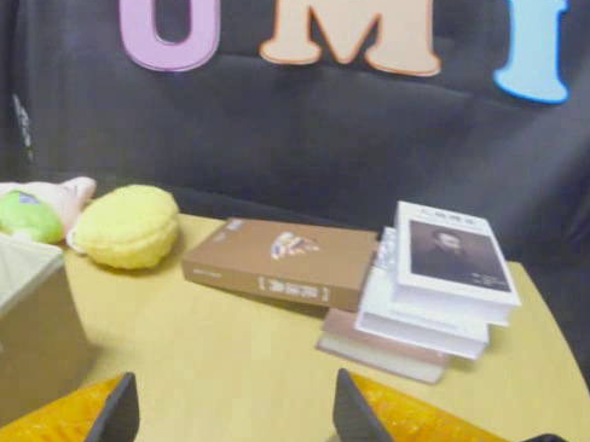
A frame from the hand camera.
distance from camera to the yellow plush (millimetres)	563
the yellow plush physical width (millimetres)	164
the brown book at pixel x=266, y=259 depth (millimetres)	552
